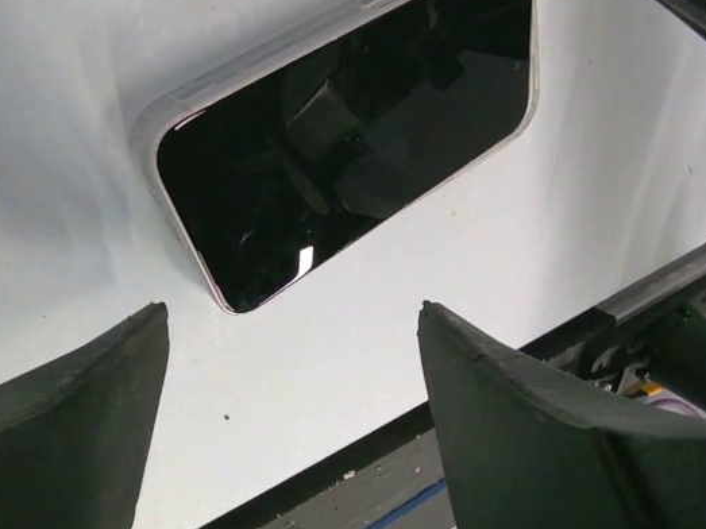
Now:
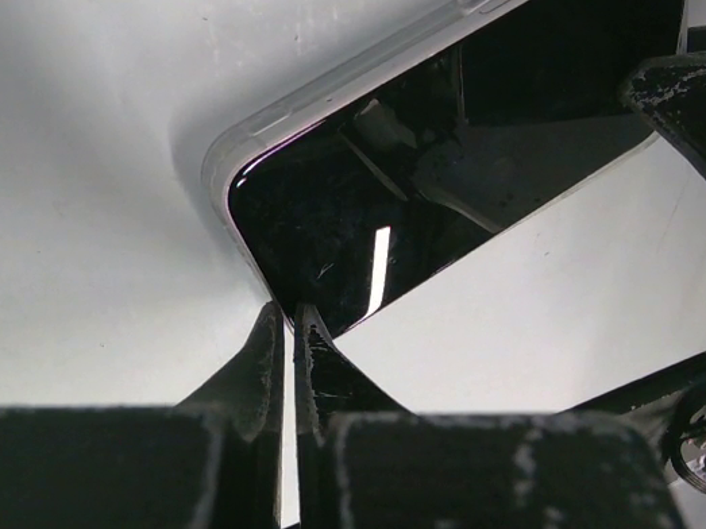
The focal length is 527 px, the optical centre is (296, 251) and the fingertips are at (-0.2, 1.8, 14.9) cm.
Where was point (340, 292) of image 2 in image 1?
[261, 259]
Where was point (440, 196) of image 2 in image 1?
[348, 175]
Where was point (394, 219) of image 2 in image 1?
[308, 190]
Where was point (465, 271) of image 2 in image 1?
[384, 234]
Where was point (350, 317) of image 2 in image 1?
[271, 286]
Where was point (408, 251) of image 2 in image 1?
[321, 223]
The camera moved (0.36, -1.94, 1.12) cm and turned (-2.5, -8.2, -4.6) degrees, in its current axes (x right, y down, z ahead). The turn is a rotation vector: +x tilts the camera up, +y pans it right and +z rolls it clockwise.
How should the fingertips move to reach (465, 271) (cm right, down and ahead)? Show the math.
Same point in image 1: (384, 234)
Lens distortion: small
Corrected for the turn = (384, 234) rotated by (2.5, 8.2, 4.6) degrees = (466, 220)
Parallax in y = 220 - 271 = -51 px
Pixels from centre = 220 - 251 = -31 px
Depth = (focal length * move down - pixels from centre * move ahead) / parallax = (527 * (-1.94) - (-31) * 1.12) / (-51) = (-1022.38 - (-34.72)) / (-51) = -987.66 / (-51) = 19.4 cm
Right of the camera = (x - centre x) * depth / focal length = (465 - 296) * 19.4 / 527 = 6.2 cm
Down from the camera = (y - centre y) * depth / focal length = (271 - 251) * 19.4 / 527 = 0.7 cm
From the fingertips = (right, down, depth) - fingertips = (6.2, 0.7, 19.4) - (-0.2, 1.8, 14.9) = (6.4, -1.1, 4.5) cm
Would closing now pinch that exact spot? no
